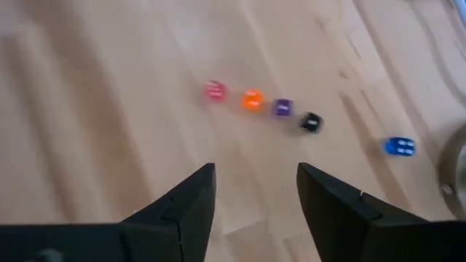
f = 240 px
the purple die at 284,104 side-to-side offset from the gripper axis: Right: 3 centimetres
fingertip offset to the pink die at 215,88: Left: 3 centimetres, up: 2 centimetres and forward: 11 centimetres
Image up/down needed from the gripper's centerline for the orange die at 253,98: Up
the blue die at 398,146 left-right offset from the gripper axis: Right: 11 centimetres
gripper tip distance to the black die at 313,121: 10 centimetres
